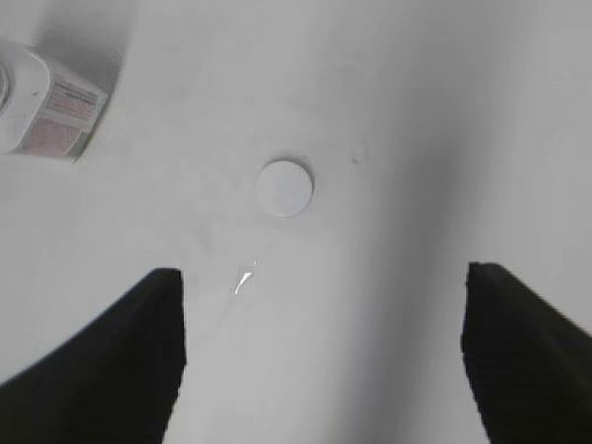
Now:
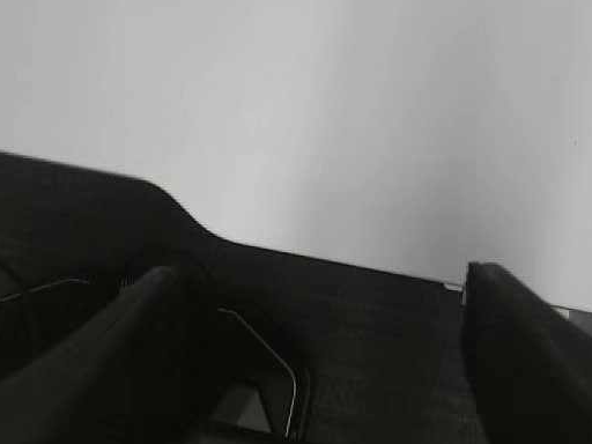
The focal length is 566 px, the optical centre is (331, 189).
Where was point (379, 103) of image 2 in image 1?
[296, 406]
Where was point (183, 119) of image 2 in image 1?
hidden
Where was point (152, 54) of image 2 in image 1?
hidden
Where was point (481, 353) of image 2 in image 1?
on the gripper
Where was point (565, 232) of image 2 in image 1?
out of view
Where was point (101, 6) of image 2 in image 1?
[65, 315]
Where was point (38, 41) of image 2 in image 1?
[13, 344]
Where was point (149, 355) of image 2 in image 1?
on the gripper
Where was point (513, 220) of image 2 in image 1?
out of view
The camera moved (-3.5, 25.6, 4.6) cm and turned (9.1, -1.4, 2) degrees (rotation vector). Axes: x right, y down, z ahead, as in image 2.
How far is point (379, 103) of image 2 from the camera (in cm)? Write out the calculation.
Same point in image 1: (296, 406)
Lens distortion: small
Without the rotation = (296, 406) rotated by (-9.1, 1.4, -2) degrees = (318, 517)
Parallax in y = 517 - 103 = 414 px
Pixels from centre = 517 - 189 = 328 px
Depth = (focal length * move down - pixels from centre * move ahead) / parallax = (566 * 25.6 - 328 * 4.6) / 414 = (14489.6 - 1508.8) / 414 = 12980.8 / 414 = 31.4 cm
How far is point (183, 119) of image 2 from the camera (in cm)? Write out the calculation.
Same point in image 1: hidden, so can't triangulate
Estimated depth ≈ 31.4 cm
